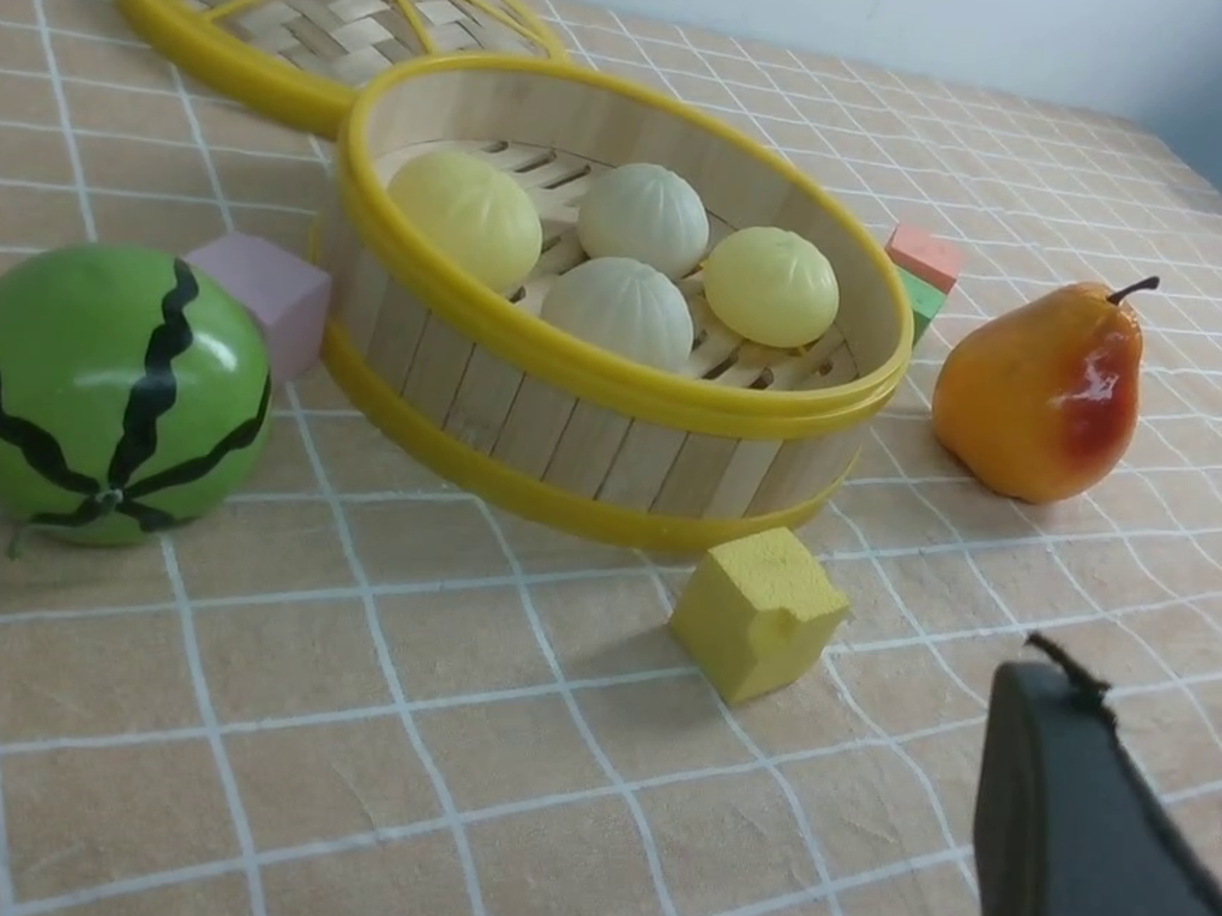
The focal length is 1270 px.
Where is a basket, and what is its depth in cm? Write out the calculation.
Position in the image: (644, 458)
Edge pixels: (338, 192), (865, 428)
Span in pixels = √((865 - 338)² + (428 - 192)²) = 577 px
Real span ≈ 19.1 cm
Depth = focal length · real span / span in pixels = 1270 · 19.1 / 577 = 42.0 cm
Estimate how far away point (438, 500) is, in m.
0.40
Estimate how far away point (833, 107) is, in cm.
85.9
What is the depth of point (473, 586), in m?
0.38
